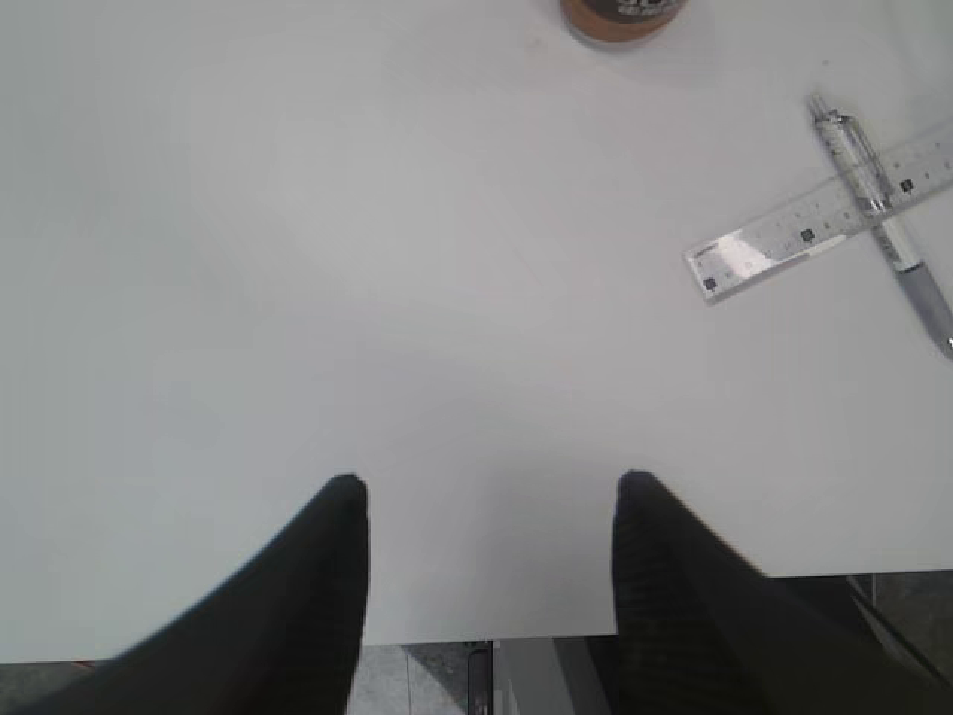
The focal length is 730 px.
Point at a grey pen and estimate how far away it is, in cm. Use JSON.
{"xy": [852, 152], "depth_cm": 34.7}
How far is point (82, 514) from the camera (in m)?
0.35
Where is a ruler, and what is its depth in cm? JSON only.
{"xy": [795, 231], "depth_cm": 35.2}
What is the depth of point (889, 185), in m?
0.35
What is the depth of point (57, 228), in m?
0.34
